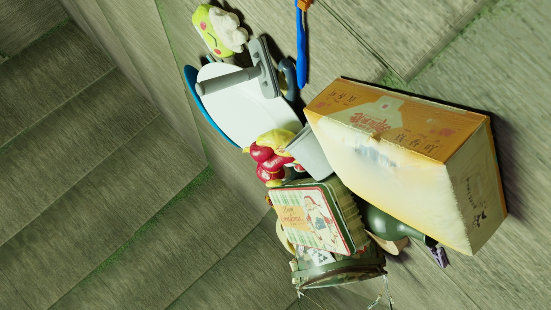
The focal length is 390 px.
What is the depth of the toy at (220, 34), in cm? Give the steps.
Opposite edges: (203, 3), (236, 53)
Physical size ≈ 9.3 cm
Size in pixels = √((236 - 203)² + (53 - 3)²) = 60 px
Depth = focal length × physical size / size in pixels = 390 × 9.3 / 60 = 60.5 cm
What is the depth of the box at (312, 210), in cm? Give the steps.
Opposite edges: (312, 178), (345, 255)
Physical size ≈ 13.8 cm
Size in pixels = √((345 - 312)² + (255 - 178)²) = 84 px
Depth = focal length × physical size / size in pixels = 390 × 13.8 / 84 = 64.1 cm
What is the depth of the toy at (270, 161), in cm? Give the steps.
Opposite edges: (252, 158), (294, 133)
Physical size ≈ 8.2 cm
Size in pixels = √((294 - 252)² + (158 - 133)²) = 49 px
Depth = focal length × physical size / size in pixels = 390 × 8.2 / 49 = 65.3 cm
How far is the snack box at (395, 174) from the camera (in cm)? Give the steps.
Opposite edges: (305, 107), (507, 215)
Physical size ≈ 25.0 cm
Size in pixels = √((507 - 305)² + (215 - 107)²) = 229 px
Depth = focal length × physical size / size in pixels = 390 × 25.0 / 229 = 42.6 cm
